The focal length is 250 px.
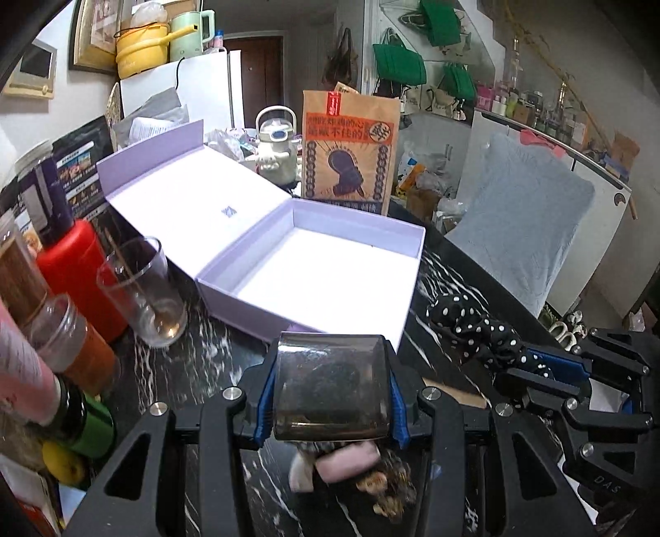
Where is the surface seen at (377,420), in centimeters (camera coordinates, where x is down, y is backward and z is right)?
(4.9, -7.8, 1.7)

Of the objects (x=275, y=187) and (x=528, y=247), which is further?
(x=528, y=247)

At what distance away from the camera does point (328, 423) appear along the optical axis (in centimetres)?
7.8

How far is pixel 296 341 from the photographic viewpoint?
0.313ft

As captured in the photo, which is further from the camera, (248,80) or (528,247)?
(248,80)

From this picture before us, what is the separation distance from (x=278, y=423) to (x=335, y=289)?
0.25m

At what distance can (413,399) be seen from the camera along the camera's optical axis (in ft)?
0.25

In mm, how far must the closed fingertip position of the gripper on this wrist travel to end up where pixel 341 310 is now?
173

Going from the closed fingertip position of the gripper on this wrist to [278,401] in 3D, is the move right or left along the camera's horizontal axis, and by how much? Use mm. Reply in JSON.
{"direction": "left", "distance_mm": 18}

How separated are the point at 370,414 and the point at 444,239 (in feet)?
1.40

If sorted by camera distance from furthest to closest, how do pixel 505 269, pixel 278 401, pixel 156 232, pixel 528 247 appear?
pixel 505 269, pixel 528 247, pixel 156 232, pixel 278 401

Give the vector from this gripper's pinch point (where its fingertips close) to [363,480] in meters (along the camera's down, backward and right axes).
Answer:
(0.115, -0.014, 0.026)

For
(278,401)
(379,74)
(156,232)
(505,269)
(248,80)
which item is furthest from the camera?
(248,80)

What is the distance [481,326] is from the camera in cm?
10.8

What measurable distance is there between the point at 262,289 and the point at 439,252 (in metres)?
0.29

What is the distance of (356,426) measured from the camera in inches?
3.04

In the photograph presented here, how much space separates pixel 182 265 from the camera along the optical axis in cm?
25.5

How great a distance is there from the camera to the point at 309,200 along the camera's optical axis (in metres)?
0.42

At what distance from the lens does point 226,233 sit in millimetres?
306

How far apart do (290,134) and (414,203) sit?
1557 millimetres

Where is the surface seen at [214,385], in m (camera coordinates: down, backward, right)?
(0.109, -0.226, -0.118)

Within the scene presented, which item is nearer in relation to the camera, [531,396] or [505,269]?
[531,396]

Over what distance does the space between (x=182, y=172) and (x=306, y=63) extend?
3131 millimetres

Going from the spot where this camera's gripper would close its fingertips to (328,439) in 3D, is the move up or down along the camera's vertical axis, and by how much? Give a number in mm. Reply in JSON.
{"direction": "down", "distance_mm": 22}

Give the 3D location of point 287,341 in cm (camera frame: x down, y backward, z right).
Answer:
(2.4, -9.5, -1.6)

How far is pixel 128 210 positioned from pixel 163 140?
14.5 centimetres

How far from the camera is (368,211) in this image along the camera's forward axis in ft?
1.41
